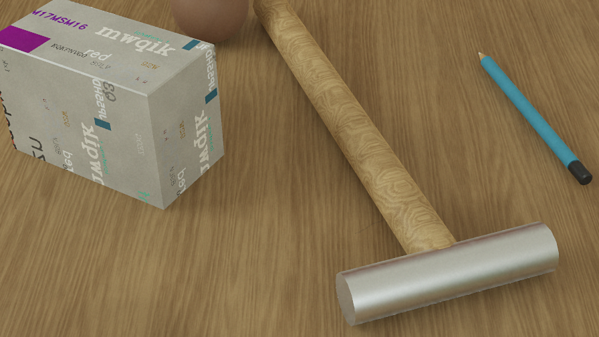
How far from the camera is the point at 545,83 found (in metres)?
0.604

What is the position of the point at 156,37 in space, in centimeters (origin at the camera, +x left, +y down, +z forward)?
(8.1, -7.5, 50.5)

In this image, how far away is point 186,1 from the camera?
2.029 feet

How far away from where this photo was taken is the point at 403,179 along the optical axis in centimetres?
48.5

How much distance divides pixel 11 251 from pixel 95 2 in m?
0.286

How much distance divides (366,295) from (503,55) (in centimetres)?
27.9

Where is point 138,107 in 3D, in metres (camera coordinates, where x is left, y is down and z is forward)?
(0.085, -0.032, 0.468)

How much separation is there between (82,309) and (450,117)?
10.40 inches

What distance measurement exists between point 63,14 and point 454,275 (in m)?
0.276

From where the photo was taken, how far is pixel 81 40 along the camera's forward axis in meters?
0.504

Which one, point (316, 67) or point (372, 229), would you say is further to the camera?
point (316, 67)

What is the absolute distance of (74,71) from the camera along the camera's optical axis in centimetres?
47.9

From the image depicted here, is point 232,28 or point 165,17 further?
point 165,17

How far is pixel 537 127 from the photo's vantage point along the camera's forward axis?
21.84 inches

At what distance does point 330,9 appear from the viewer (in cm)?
69.2

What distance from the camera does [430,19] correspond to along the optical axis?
67.6 cm

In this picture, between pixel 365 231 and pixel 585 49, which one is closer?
pixel 365 231
